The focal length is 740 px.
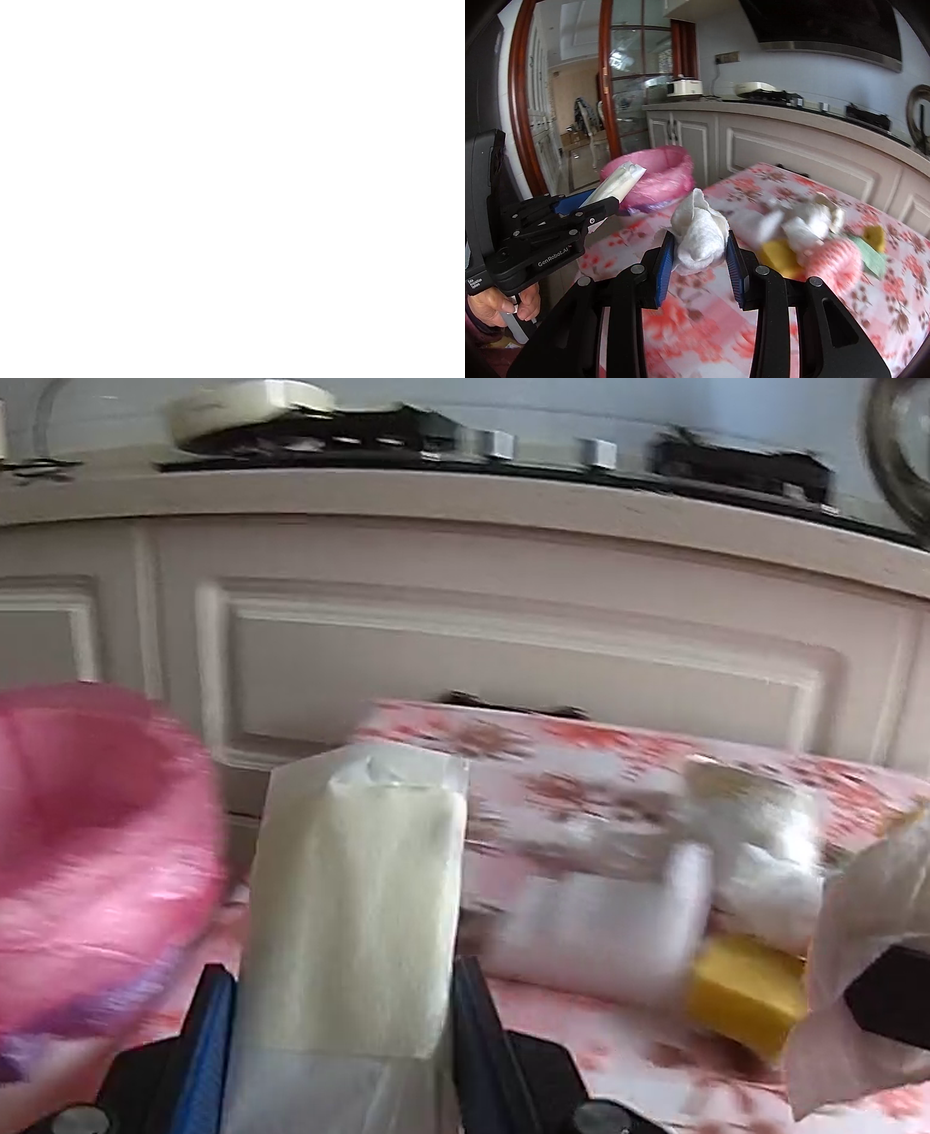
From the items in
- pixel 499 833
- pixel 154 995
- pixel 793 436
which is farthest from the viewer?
pixel 793 436

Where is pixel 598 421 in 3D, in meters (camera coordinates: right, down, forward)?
(0.224, -0.522, 1.076)

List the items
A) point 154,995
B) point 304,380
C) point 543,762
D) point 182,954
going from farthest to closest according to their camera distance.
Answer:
point 304,380 → point 543,762 → point 182,954 → point 154,995

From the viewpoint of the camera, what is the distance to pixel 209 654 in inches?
28.05

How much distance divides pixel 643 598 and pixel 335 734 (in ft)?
1.057

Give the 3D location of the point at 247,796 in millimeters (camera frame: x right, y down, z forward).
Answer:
(-231, 42, 772)

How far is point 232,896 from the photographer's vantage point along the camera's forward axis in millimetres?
374

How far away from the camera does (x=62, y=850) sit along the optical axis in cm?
25.2

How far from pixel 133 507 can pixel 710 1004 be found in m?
0.641

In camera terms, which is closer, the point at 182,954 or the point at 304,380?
the point at 182,954

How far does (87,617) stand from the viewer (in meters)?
0.716

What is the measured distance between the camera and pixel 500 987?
32.6cm

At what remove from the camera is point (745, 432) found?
1.041 m

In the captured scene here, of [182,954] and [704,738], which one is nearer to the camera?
[182,954]

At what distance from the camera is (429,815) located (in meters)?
0.130

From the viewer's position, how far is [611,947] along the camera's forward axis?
31.3 cm

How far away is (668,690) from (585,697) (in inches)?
2.98

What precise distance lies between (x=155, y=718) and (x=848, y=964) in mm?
359

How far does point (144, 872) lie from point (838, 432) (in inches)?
46.67

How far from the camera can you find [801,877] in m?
0.315

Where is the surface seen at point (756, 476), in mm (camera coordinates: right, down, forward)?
(337, -314, 754)

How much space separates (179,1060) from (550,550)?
0.583 metres

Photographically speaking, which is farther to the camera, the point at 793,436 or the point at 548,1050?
the point at 793,436
